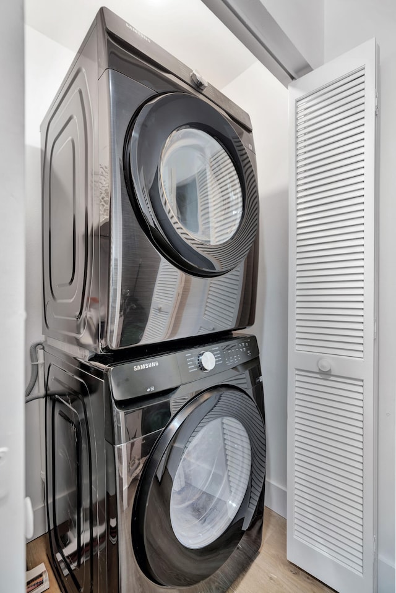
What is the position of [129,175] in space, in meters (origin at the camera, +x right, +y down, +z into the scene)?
(-0.20, -0.35, 0.86)

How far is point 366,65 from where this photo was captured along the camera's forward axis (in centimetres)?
113

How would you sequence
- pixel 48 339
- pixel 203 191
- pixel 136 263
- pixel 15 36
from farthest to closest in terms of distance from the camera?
1. pixel 48 339
2. pixel 203 191
3. pixel 136 263
4. pixel 15 36

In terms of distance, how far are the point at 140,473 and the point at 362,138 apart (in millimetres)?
1411

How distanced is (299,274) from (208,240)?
50 cm

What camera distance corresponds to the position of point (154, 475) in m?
0.87

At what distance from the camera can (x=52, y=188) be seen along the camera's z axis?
1252 millimetres

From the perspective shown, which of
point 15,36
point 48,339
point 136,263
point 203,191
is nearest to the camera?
point 15,36

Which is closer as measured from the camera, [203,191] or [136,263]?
[136,263]

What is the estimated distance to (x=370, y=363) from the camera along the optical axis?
3.77 feet

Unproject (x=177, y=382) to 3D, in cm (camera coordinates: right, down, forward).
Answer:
(-7, 28, 97)

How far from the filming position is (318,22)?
4.51ft

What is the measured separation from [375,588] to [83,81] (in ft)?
6.93

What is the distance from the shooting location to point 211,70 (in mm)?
1809

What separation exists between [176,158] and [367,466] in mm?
1352

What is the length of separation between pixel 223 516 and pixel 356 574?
0.56 meters

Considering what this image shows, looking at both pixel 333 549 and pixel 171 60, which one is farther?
pixel 333 549

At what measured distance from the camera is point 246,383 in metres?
1.24

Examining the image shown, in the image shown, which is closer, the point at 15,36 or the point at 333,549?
the point at 15,36

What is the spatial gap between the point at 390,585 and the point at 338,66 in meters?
2.13

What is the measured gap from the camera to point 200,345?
1.13 m

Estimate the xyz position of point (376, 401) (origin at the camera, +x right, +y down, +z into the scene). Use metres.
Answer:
(0.70, 0.41, 1.17)

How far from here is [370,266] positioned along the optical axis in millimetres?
1145
